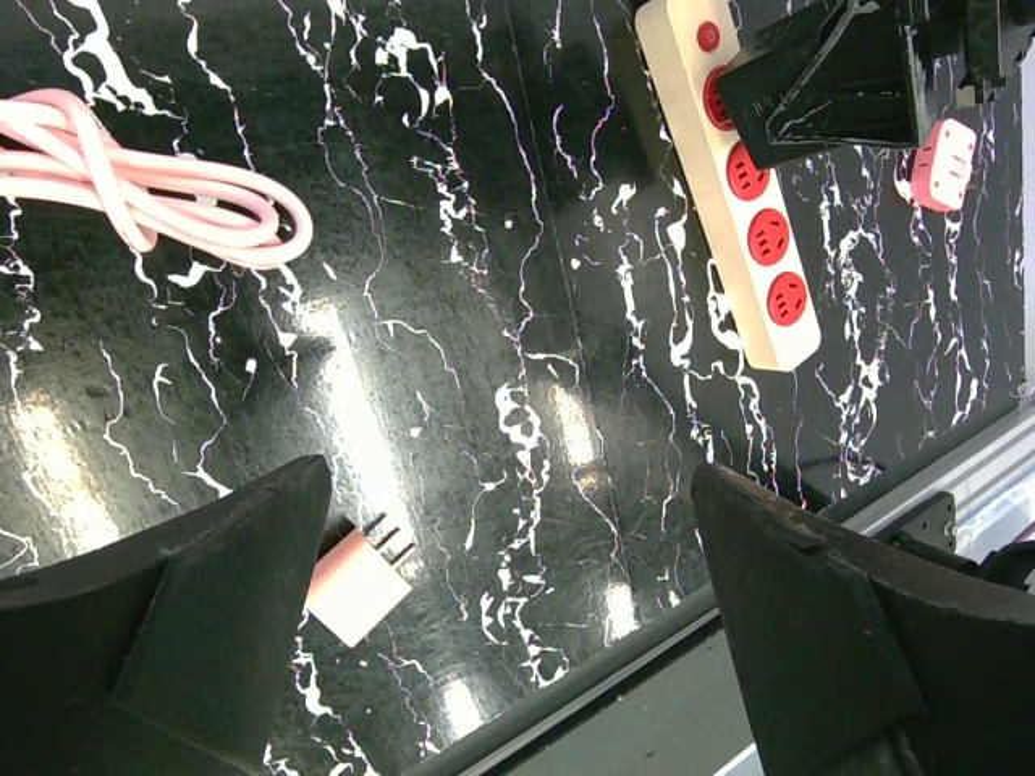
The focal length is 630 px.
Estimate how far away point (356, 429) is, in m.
0.33
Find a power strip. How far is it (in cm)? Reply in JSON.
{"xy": [688, 36], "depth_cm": 35.3}
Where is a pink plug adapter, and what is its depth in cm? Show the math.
Position in the image: (358, 586)
Edge pixels: (331, 550), (394, 606)
Apparent size = √((394 − 331)² + (606 − 550)²) = 84 px
True size ≈ 4.3 cm
Distance = focal length × true size / apparent size = 630 × 4.3 / 84 = 32.2 cm
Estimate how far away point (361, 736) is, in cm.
35.4
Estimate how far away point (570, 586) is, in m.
0.41
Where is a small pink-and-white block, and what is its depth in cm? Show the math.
Position in the image: (943, 165)
Edge pixels: (932, 209), (954, 120)
Apparent size = √((954 − 932)² + (209 − 120)²) = 92 px
True size ≈ 7.0 cm
Distance = focal length × true size / apparent size = 630 × 7.0 / 92 = 47.9 cm
